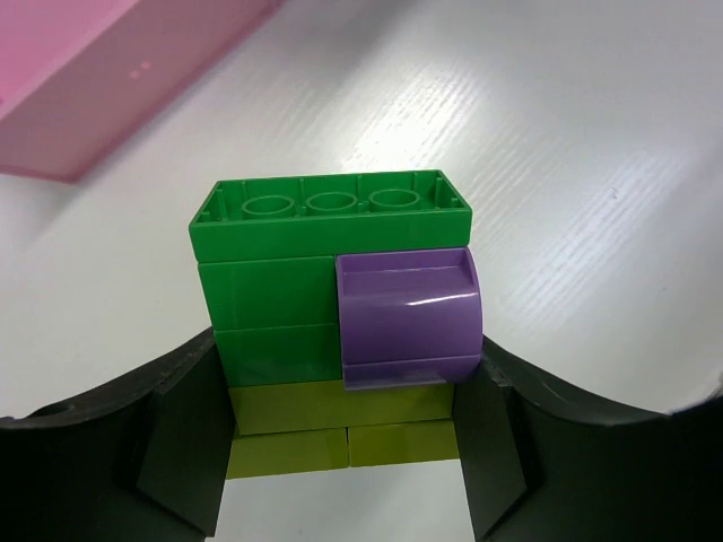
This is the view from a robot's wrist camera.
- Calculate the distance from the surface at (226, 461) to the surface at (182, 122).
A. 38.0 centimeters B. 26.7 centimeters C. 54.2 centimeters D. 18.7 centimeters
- D
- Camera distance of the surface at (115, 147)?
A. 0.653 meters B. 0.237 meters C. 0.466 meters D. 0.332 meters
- B
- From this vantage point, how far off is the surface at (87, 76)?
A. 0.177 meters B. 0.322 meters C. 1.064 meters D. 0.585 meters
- A
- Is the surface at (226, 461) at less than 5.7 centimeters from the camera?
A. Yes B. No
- B
